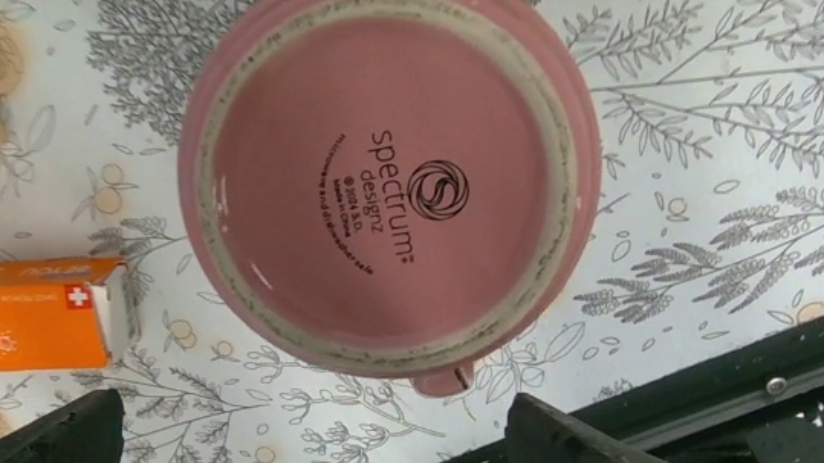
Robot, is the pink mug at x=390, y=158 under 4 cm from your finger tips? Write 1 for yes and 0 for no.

0

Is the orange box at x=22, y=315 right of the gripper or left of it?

left

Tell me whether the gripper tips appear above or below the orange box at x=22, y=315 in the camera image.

Below.

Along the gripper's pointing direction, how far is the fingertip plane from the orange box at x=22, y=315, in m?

Approximately 0.080 m.

